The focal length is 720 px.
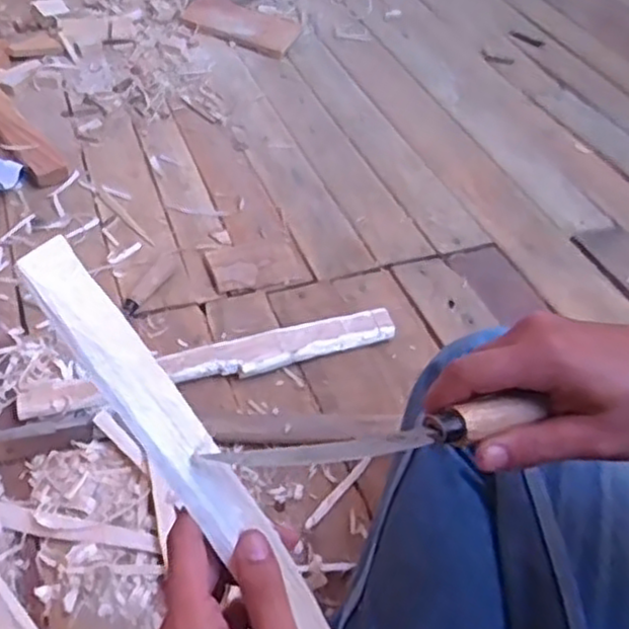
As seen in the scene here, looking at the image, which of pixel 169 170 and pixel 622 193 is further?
pixel 622 193

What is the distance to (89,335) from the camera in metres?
0.323

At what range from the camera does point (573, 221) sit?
1125mm

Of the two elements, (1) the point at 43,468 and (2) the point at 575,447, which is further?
(1) the point at 43,468

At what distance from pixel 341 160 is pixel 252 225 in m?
0.218

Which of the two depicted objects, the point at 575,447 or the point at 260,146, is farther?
the point at 260,146

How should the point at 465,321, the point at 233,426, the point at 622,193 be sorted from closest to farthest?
the point at 233,426
the point at 465,321
the point at 622,193

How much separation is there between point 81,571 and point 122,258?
411 mm

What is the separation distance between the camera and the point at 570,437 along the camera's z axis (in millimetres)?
371

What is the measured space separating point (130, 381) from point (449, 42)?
1.294 metres

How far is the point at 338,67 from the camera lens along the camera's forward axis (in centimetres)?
133.3

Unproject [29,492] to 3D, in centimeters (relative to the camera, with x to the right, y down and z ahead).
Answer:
(-28.0, 17.3, 70.4)

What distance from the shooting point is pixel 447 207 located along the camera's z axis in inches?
43.94

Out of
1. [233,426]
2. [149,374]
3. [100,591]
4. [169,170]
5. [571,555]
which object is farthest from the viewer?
[169,170]

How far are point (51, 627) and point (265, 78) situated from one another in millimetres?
963

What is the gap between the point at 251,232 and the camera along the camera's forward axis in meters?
1.003

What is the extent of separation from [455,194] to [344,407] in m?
0.467

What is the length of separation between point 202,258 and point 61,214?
0.711 feet

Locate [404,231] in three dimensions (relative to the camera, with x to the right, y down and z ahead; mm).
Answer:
(125, -122, 1045)

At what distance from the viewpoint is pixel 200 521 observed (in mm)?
355

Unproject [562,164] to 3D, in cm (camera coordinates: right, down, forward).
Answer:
(40.0, -25.0, 121.4)

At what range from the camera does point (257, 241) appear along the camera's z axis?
38.84 inches

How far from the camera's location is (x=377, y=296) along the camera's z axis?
0.965 m
